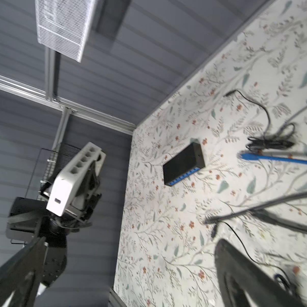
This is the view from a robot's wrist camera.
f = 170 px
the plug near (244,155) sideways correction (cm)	23 to the right
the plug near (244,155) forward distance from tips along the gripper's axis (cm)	23
